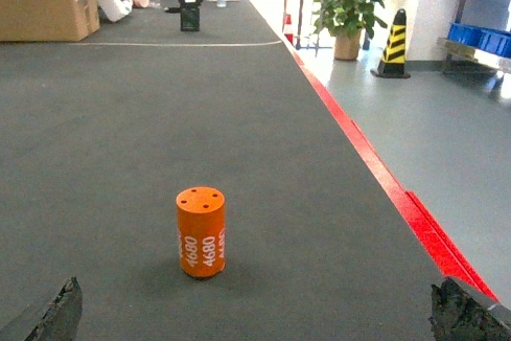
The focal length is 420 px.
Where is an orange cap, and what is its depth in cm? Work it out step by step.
Pixel: (201, 205)
Edges: (200, 186), (200, 277)
Size in the image = 277 − 186 = 91 px
Real size ≈ 8.7 cm
Depth = focal length × real size ÷ size in the image = 420 × 8.7 ÷ 91 = 40.2 cm
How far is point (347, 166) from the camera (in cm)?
62.1
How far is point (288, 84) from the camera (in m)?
1.012
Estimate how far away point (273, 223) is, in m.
0.488
